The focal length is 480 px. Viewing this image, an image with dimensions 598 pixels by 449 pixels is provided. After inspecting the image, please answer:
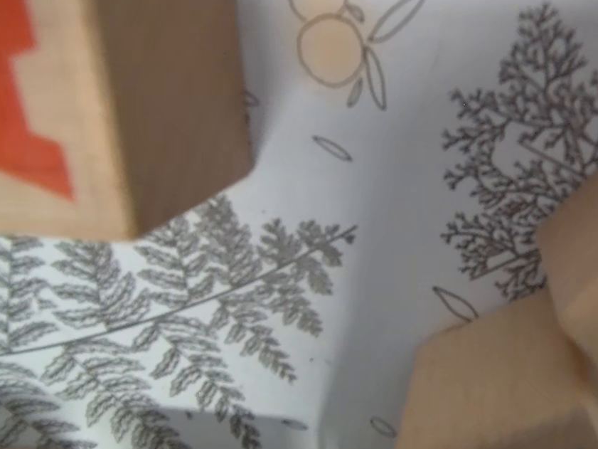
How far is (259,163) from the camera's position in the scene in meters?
0.086

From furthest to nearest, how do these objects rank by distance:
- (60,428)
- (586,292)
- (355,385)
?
(60,428) → (355,385) → (586,292)

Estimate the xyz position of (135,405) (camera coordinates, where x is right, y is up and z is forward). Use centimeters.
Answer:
(-3.2, -3.5, 11.5)

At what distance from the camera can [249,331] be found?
0.324 feet

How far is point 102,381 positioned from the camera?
0.378 feet

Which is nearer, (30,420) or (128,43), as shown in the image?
(128,43)

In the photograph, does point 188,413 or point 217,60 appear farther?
point 188,413

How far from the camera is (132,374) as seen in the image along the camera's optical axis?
11.2 centimetres

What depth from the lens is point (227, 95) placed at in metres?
0.078

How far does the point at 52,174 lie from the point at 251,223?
3.4cm

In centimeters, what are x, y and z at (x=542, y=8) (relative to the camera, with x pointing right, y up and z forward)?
(3.5, 2.9, 6.2)

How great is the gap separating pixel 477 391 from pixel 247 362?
50 mm

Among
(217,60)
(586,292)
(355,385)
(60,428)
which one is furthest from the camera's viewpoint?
(60,428)

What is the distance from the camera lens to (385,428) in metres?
0.096

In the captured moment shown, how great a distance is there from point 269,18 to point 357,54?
0.014m

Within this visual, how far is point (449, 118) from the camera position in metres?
0.072

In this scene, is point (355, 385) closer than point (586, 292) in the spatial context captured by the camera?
No

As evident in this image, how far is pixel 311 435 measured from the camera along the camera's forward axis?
103 millimetres

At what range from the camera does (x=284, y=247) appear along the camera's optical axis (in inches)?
3.55

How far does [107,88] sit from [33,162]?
12 mm

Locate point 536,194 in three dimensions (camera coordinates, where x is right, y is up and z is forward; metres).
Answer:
(0.038, 0.005, 0.070)

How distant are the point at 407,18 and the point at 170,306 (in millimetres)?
67

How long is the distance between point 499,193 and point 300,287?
0.040 m
